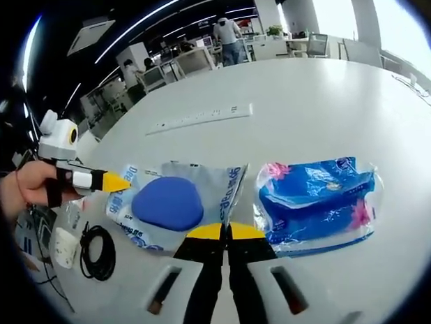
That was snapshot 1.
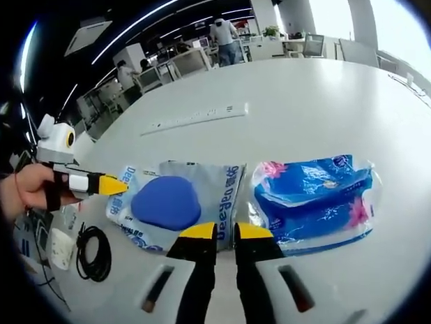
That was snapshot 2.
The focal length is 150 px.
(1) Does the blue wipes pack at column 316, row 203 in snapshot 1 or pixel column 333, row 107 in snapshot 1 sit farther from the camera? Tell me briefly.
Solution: Probably pixel column 333, row 107 in snapshot 1.
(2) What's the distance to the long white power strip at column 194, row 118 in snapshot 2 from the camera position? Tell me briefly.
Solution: About 0.334 m from the camera.
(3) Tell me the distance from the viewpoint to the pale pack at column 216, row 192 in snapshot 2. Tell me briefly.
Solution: Roughly 0.163 m.
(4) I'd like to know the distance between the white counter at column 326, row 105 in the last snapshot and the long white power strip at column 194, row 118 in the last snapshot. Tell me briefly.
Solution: They're about 0.303 m apart.
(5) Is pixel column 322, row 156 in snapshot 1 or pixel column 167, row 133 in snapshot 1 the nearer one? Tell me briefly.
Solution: I'd say pixel column 322, row 156 in snapshot 1.
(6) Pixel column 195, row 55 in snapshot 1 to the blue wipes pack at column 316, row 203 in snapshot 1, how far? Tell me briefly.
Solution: ~1.910 m
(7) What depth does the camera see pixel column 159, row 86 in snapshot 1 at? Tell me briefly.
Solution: 2.406 m from the camera.
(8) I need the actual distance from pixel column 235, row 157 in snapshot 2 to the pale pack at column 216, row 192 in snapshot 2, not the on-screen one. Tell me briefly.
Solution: Roughly 0.068 m in a straight line.
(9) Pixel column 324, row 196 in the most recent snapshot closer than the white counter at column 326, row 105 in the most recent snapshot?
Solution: yep
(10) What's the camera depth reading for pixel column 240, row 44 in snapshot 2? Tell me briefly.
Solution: Maybe 1.986 m.
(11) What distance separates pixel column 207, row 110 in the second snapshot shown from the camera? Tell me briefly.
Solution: It's about 0.343 m away.
